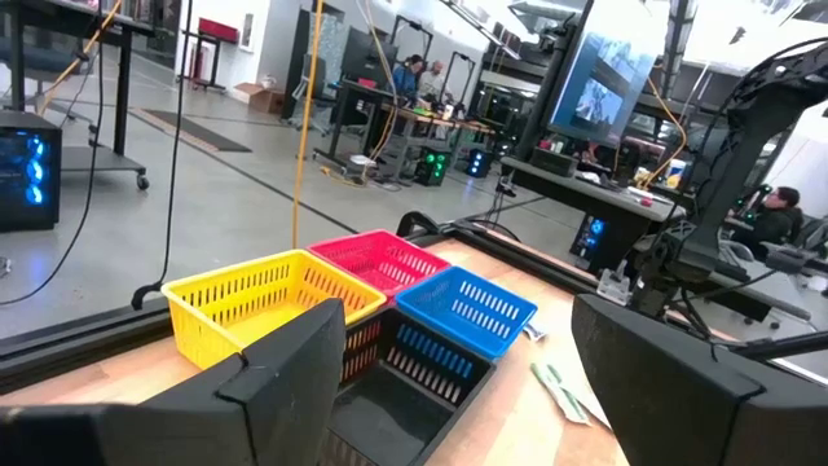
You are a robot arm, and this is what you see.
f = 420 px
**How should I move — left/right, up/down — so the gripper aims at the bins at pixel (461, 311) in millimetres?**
42 right, then 204 down

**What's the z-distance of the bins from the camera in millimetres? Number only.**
513

